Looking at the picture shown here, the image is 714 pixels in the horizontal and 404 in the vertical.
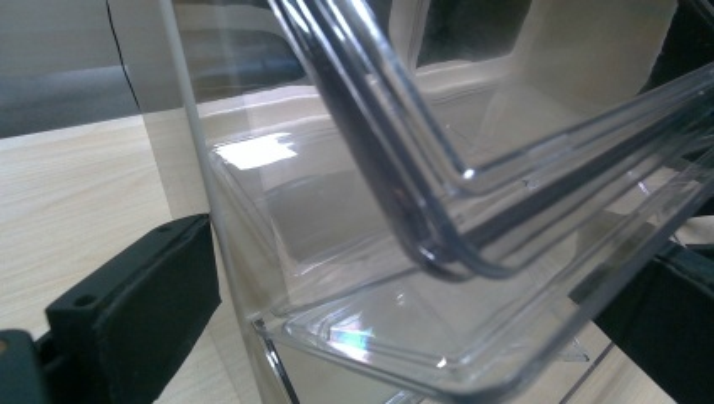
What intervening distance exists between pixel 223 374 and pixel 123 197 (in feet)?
0.587

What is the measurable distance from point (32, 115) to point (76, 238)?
4.650ft

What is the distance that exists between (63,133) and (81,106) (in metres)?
1.253

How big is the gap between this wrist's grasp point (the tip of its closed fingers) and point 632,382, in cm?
24.8

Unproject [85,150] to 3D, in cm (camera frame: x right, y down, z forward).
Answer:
(-25.2, -4.8, 33.6)

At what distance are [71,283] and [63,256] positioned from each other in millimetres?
27

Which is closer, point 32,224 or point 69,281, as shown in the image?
point 69,281

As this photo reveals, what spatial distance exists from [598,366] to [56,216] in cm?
41.2

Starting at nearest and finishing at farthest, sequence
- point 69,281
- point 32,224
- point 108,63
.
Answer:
point 69,281
point 32,224
point 108,63

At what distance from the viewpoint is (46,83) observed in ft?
4.310

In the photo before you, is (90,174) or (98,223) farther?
(90,174)

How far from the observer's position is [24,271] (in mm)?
242

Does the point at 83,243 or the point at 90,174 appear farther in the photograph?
the point at 90,174

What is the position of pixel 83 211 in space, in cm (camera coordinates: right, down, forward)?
(-21.5, 0.7, 28.5)

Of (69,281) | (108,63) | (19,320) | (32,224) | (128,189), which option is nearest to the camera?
(19,320)

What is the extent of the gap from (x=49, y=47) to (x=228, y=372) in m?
1.447

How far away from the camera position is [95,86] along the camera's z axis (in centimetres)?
137.1

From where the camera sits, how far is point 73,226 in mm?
274

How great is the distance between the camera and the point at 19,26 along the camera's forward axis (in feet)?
3.509

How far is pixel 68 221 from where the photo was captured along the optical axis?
27.6 centimetres

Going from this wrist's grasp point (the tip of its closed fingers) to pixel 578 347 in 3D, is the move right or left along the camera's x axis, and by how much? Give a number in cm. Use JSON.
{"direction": "right", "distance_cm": 14.8}

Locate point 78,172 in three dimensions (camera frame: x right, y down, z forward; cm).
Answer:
(-24.2, -2.6, 31.5)

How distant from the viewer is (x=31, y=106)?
130.7 centimetres

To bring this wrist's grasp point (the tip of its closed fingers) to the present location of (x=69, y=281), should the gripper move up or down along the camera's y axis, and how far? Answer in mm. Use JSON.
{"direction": "down", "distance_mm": 46}

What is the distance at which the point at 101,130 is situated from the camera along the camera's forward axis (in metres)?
0.362

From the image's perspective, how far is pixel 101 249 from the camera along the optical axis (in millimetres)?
262

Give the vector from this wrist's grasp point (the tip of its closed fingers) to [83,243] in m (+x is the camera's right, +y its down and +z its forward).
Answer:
(-0.209, 0.022, 0.150)
